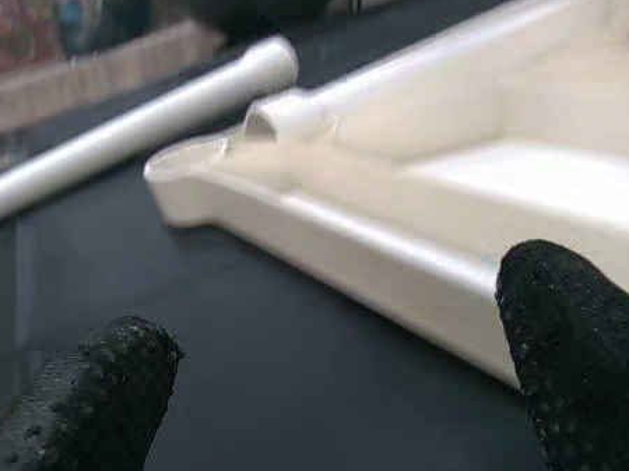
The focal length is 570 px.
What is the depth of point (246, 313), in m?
0.268
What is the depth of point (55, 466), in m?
0.062
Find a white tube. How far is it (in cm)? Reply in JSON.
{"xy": [266, 67], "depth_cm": 54.2}
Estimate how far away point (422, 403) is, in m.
0.196
